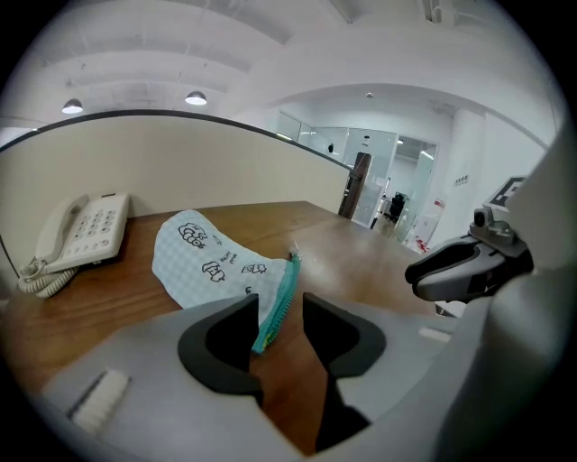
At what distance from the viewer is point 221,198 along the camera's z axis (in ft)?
1.33

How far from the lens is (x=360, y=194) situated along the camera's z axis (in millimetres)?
1542

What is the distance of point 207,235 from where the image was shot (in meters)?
0.17

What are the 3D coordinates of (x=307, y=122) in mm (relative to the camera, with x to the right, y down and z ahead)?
(657, -3220, 3469)

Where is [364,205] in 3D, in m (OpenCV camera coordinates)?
(1.994, -0.594, 3.146)

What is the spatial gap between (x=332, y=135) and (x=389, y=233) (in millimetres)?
3098

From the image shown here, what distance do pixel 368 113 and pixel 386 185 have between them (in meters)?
1.88

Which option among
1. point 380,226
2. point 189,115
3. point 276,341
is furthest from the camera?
point 380,226

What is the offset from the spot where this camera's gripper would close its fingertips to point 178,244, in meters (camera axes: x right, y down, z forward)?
(-0.128, -0.036, 0.018)

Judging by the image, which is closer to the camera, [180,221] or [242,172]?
[180,221]

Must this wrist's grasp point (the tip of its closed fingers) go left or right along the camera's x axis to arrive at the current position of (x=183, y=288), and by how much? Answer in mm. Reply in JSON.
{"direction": "left", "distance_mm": 113}

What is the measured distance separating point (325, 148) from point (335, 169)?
134.37 inches

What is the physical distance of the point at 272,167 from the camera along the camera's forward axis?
0.50 metres

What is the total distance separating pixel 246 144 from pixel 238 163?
6.8 centimetres

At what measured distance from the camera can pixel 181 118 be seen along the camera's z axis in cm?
23.0

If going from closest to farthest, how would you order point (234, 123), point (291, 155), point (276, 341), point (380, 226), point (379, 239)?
1. point (276, 341)
2. point (234, 123)
3. point (379, 239)
4. point (291, 155)
5. point (380, 226)

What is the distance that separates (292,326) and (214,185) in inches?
16.06

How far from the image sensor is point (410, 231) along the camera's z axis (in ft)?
7.28

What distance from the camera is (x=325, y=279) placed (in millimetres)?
214

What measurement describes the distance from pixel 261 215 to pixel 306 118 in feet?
14.57

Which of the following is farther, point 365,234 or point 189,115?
point 365,234

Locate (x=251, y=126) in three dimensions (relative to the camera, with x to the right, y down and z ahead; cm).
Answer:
(-11.6, -33.7, 38.1)

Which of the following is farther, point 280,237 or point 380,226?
point 380,226

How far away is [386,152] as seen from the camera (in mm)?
2563

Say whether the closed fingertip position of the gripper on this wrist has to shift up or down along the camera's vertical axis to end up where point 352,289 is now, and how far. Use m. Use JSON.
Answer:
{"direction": "down", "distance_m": 0.046}

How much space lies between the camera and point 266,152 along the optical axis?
449 millimetres

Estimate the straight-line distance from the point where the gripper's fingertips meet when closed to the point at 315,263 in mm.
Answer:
144
